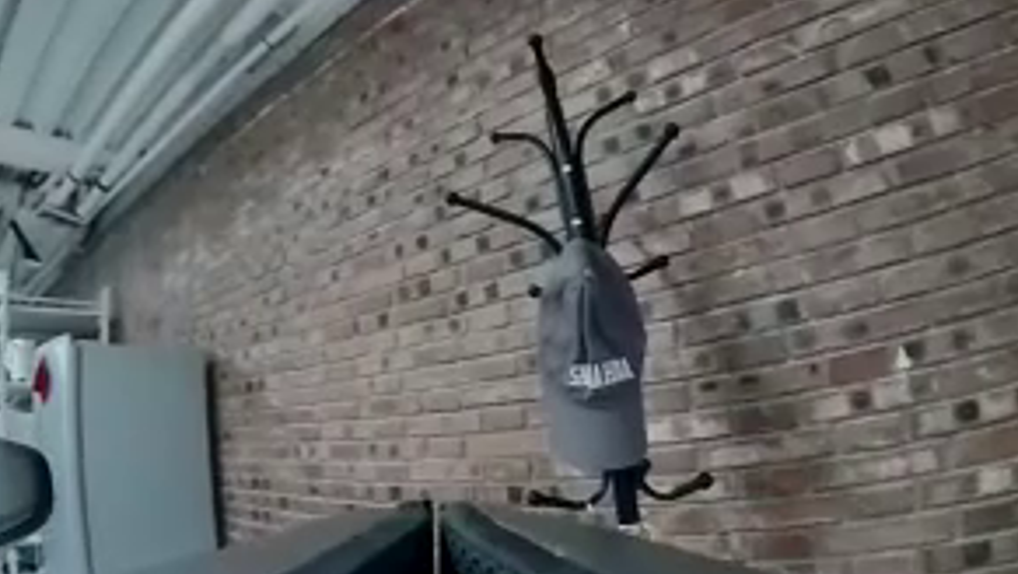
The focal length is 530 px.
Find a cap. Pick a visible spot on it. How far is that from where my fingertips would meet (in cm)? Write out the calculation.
Where the fingertips would meet: pixel (400, 484), depth ≈ 10.7 cm
Cap: pixel (589, 313), depth ≈ 61.2 cm
Forward = object depth - fingertip depth = 61.2 - 10.7 = 50.5 cm
Right of the fingertips ≈ 19.3 cm
Down from the fingertips ≈ 4.0 cm
Distance = √(forward² + right² + down²) = √(50.5² + 19.3² + 4.0²) = 54.2 cm
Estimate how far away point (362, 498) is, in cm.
138.6
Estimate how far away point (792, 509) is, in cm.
75.0
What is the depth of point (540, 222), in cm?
117.6
